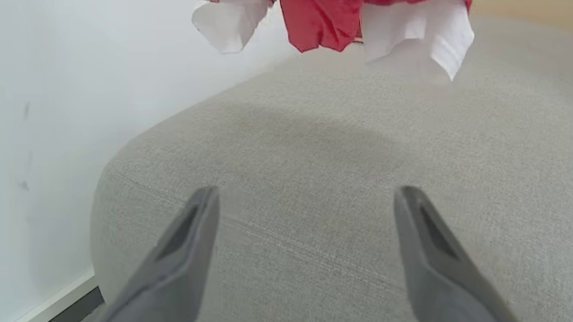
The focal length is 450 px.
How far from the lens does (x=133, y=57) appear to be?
26.05 inches

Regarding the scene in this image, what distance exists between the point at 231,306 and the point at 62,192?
1.128 ft

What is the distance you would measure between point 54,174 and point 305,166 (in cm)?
36.3

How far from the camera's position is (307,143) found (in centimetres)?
48.1

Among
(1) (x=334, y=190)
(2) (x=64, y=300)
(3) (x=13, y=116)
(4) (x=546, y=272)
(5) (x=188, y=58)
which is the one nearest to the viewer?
(4) (x=546, y=272)

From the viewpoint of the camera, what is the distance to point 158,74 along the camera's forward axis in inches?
28.08

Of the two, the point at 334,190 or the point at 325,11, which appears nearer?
the point at 325,11

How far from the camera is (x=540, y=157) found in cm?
47.4

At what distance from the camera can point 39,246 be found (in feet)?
1.990

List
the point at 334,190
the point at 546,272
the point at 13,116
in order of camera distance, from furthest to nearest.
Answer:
the point at 13,116, the point at 334,190, the point at 546,272

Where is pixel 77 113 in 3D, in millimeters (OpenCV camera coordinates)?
(-279, -64, 607)

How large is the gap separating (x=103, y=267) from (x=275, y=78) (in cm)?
34.4

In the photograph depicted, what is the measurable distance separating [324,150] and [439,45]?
0.543 ft

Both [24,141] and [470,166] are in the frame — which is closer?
[470,166]

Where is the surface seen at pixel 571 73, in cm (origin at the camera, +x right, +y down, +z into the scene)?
(50.5, -15.6, 76.5)

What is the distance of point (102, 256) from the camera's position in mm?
489

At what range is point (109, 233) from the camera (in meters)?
0.473

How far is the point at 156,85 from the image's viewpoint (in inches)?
28.19

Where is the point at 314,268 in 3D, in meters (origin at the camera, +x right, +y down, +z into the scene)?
(0.024, 0.092, 0.374)

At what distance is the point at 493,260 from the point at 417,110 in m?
0.251

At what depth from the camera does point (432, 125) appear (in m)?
0.517

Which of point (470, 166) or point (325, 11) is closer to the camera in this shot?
point (325, 11)

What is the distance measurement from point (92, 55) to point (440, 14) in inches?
18.07
